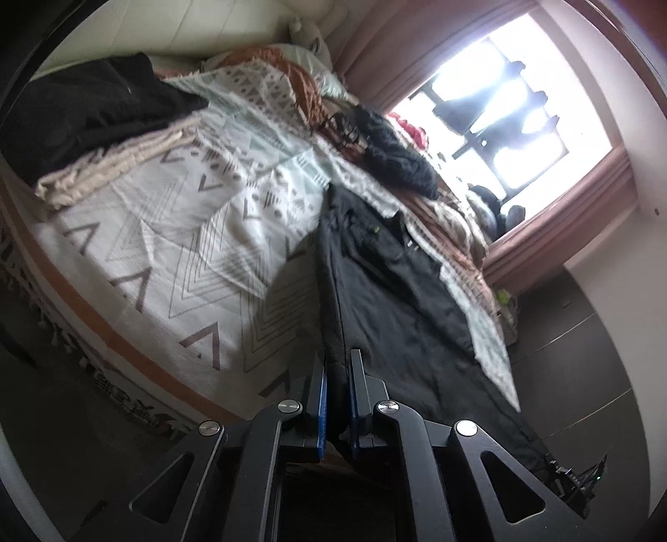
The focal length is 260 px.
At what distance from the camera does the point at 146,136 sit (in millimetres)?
217

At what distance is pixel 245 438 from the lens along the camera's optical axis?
0.063 metres

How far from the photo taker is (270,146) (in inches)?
19.89

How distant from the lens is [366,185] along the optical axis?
781mm

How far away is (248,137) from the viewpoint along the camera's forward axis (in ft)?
1.534

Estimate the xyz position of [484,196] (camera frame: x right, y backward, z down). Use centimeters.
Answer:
(134.3, -190.0, -83.4)

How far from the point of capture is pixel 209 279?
23.4 centimetres

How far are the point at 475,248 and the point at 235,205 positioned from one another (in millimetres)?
1425

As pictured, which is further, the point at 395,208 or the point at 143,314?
the point at 395,208

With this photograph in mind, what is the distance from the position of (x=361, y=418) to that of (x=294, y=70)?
3.420ft

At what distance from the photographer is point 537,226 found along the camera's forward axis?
1.433 meters

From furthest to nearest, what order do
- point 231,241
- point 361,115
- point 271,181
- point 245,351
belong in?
1. point 361,115
2. point 271,181
3. point 231,241
4. point 245,351

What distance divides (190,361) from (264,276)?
0.453ft

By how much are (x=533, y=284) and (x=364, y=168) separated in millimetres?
1962

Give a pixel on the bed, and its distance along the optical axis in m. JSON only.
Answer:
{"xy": [200, 259], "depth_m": 0.236}

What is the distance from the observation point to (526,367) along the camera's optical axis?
5.031 ft

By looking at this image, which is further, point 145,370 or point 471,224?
point 471,224

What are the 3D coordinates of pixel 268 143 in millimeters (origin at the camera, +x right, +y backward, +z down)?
(-152, -510, -338)
